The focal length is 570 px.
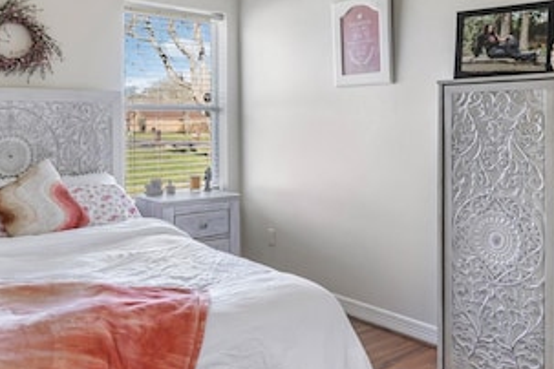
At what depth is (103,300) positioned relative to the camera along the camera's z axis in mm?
2043

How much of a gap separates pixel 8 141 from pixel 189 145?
1454 mm

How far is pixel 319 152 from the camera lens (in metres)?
3.99

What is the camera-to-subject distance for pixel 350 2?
3613 millimetres

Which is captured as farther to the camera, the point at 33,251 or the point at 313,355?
the point at 33,251

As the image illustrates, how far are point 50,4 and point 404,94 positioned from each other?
2325 millimetres

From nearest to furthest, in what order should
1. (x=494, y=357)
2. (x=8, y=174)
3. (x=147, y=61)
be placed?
(x=494, y=357) → (x=8, y=174) → (x=147, y=61)

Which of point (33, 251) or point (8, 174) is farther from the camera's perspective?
point (8, 174)

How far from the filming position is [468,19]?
3045 mm

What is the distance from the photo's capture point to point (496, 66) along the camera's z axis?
2933 millimetres

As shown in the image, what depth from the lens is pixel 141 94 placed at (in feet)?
13.6

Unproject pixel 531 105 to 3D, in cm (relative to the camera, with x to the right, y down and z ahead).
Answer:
(103, -34, 244)

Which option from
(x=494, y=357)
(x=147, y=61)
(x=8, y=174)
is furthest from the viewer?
(x=147, y=61)

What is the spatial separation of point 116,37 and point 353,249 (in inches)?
85.1

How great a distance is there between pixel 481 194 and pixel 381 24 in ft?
4.31

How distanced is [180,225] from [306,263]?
95cm

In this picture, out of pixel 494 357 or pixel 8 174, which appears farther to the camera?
pixel 8 174

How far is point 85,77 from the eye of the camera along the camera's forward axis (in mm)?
3731

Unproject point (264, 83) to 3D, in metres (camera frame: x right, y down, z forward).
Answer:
(-0.11, -0.79, 4.36)

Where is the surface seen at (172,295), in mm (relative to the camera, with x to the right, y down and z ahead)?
(-390, 401, 2149)

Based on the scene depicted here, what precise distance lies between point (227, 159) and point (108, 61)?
127cm

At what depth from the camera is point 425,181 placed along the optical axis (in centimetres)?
340

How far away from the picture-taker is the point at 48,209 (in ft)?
9.99
